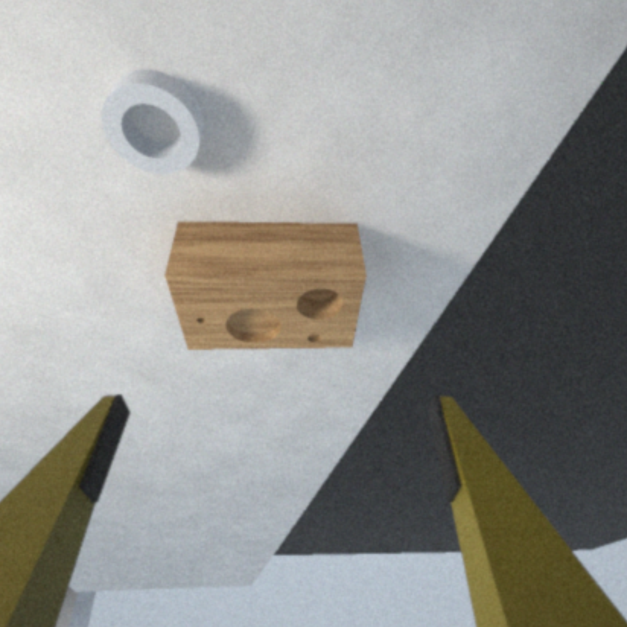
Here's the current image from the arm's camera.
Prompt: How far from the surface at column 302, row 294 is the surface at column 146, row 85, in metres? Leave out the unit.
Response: 0.150

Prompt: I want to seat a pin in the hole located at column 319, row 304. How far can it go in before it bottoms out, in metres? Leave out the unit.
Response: 0.021

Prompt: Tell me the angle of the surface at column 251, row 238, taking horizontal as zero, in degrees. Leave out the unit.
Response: 90

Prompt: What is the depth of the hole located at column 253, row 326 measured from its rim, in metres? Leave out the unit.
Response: 0.008

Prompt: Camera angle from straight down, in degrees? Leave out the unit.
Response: 50

